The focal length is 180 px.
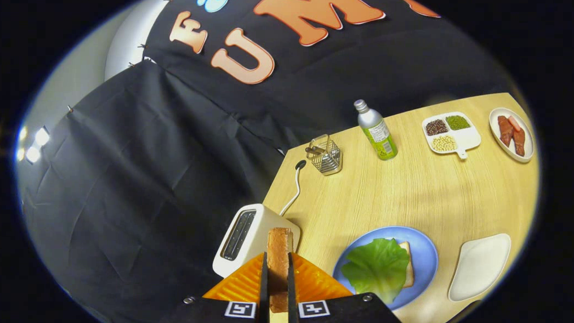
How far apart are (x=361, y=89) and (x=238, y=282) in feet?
2.419

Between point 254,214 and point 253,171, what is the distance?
2.425 ft

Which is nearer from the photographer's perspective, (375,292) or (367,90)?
(375,292)

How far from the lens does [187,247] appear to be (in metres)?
0.722

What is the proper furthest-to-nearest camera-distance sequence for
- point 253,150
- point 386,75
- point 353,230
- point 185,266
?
point 253,150 → point 185,266 → point 386,75 → point 353,230

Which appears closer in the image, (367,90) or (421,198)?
(421,198)

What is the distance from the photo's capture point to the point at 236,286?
0.076 meters

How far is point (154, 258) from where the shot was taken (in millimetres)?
584

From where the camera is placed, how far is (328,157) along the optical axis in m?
0.518

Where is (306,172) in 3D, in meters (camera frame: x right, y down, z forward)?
(0.073, 0.046, 0.663)

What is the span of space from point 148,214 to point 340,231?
89.3 cm

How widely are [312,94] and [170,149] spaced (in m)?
0.830

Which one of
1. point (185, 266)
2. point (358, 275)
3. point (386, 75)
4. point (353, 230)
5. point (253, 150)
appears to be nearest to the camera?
point (358, 275)

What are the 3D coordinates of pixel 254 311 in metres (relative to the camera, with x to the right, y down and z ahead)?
(-0.013, 0.071, 0.048)

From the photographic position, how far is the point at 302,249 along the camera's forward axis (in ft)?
1.348

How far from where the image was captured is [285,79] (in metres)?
0.725

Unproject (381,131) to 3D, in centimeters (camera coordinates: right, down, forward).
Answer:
(22.3, -8.8, 38.1)

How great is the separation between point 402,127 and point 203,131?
3.429ft

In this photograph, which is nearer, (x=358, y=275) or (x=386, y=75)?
(x=358, y=275)

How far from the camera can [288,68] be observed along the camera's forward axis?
665 millimetres

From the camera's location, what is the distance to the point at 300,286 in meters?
0.079

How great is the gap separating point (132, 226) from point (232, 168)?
0.724m

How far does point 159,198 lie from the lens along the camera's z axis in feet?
2.469
